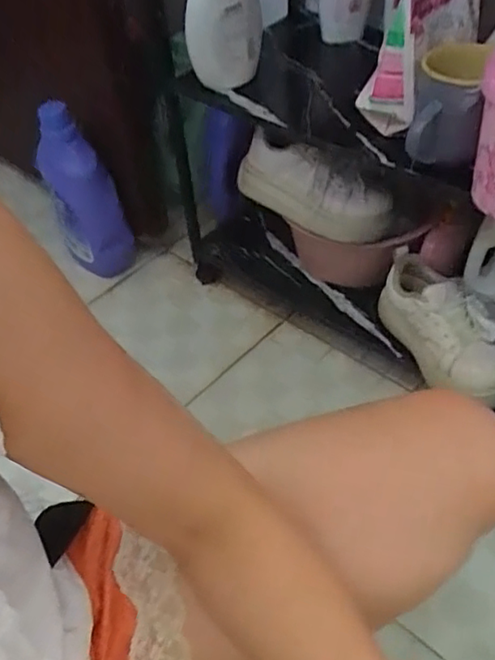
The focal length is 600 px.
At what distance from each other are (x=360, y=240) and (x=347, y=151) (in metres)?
0.178

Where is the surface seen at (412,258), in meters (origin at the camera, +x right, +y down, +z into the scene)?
(0.237, -0.100, 0.866)

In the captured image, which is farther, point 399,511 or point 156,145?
point 156,145

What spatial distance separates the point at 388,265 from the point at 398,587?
0.563m

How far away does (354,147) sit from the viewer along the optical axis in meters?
0.735

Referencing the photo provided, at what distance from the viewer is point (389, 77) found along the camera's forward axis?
66.1 centimetres

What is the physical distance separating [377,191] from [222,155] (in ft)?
0.862

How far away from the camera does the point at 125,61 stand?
2.942ft

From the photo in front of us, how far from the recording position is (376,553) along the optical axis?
1.282 ft

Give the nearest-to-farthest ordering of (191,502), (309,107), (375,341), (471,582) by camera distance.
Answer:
(191,502) → (471,582) → (309,107) → (375,341)

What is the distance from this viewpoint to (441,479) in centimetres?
36.8

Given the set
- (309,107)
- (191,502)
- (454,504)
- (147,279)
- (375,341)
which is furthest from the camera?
(147,279)

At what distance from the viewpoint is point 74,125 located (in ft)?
3.221

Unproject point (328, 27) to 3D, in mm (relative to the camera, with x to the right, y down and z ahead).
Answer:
(117, -432, 901)

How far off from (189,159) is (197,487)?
2.299 ft

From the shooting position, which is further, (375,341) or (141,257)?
(141,257)

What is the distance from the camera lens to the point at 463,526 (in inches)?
14.72

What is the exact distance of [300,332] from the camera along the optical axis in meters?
1.003

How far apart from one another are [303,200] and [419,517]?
58.1 centimetres

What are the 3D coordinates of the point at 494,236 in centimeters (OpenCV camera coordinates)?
(32.2, -12.0, 78.8)

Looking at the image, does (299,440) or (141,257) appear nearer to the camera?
(299,440)

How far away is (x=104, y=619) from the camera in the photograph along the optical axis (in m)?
0.399

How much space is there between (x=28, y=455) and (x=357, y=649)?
0.694ft
